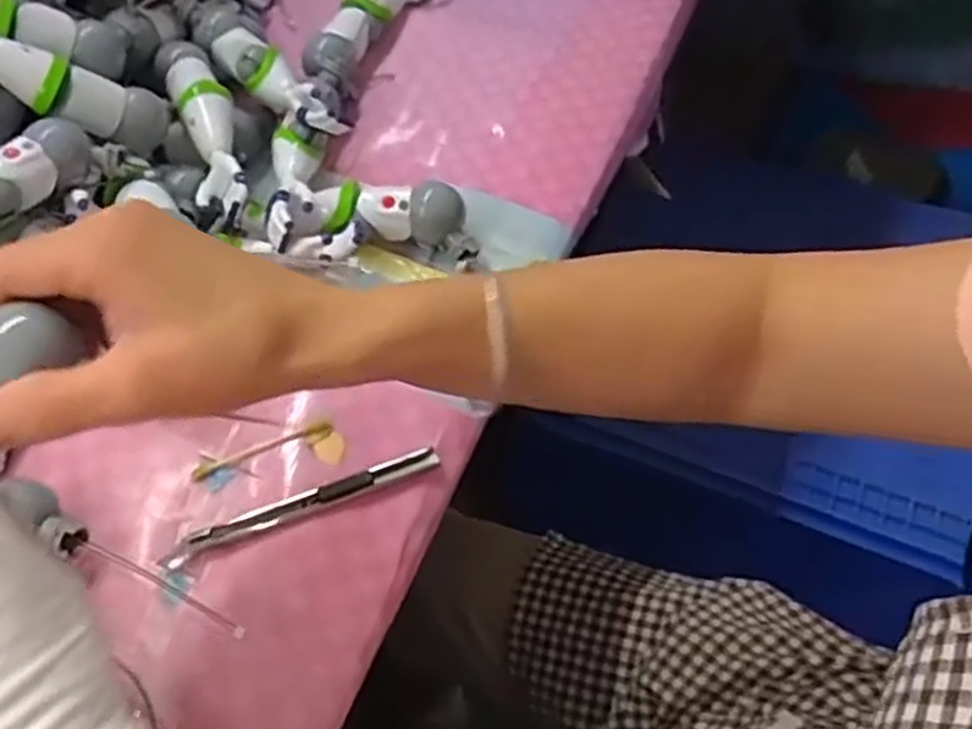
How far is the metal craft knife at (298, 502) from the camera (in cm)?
41.0
